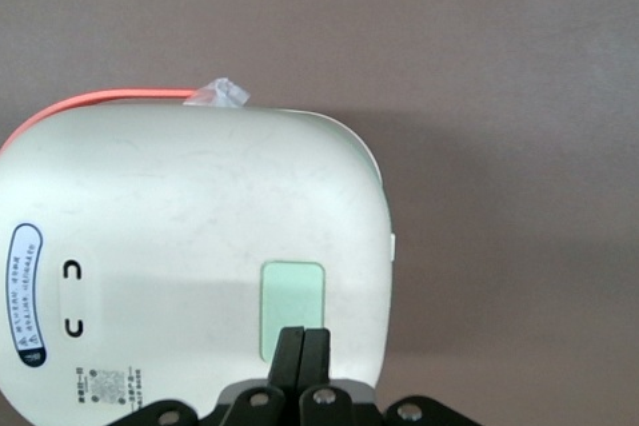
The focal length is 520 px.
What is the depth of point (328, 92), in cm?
38.4
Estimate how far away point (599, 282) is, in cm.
38.3
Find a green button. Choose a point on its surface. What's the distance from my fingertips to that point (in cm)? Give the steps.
Where the fingertips would meet: at (309, 343), depth ≈ 15.5 cm
Green button: at (290, 306), depth ≈ 21.1 cm
Ahead = object depth − fingertip depth = 21.1 − 15.5 = 5.6 cm
Right of the fingertips ≈ -1.2 cm
Down from the fingertips ≈ 0.4 cm
Straight-line distance = √(ahead² + right² + down²) = √(5.6² + (-1.2)² + 0.4²) = 5.7 cm
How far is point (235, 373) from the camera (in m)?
0.216
